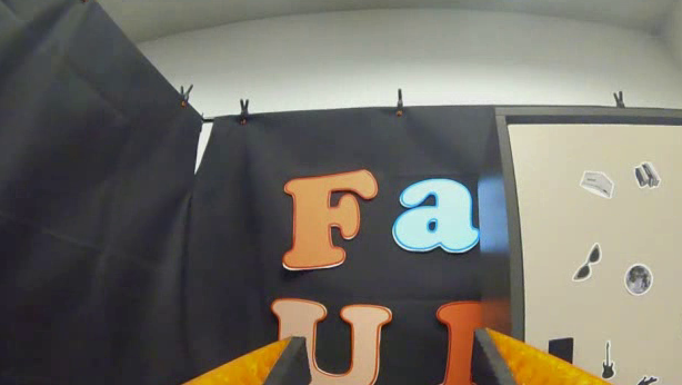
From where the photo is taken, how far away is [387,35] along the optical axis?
6.350ft

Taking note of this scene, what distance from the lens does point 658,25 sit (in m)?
1.505

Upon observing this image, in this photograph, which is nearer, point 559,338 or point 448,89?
point 559,338

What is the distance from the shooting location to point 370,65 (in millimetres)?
1866

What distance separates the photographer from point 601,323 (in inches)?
12.71

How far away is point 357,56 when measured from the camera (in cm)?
190.9

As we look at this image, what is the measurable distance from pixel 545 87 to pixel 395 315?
155.4 cm

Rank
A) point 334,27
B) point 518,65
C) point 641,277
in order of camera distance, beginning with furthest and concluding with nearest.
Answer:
point 334,27, point 518,65, point 641,277

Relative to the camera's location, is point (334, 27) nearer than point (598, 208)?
No

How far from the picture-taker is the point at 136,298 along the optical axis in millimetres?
761

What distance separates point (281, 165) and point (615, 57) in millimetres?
2092

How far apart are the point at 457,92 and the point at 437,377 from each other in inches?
58.79

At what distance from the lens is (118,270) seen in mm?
733

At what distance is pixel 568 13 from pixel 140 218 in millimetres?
2663

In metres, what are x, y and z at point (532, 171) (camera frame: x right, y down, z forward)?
(0.261, -0.030, 0.433)

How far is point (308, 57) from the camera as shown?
1.976 meters

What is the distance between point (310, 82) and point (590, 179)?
1722 millimetres

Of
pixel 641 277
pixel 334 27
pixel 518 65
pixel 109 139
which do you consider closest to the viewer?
pixel 641 277

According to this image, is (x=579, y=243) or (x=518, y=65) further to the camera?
(x=518, y=65)

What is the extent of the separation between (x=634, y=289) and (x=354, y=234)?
68.6 centimetres

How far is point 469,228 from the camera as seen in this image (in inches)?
33.05

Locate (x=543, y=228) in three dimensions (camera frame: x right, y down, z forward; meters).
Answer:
(0.257, 0.056, 0.399)

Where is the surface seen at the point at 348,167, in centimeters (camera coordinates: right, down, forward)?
(2.0, -8.1, 101.5)
